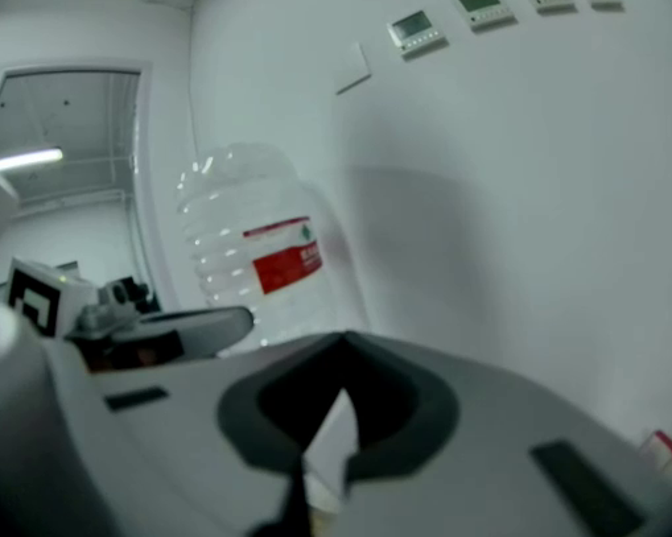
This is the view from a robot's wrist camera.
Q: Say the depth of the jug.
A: 27.2 centimeters
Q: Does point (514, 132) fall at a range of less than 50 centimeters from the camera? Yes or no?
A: Yes
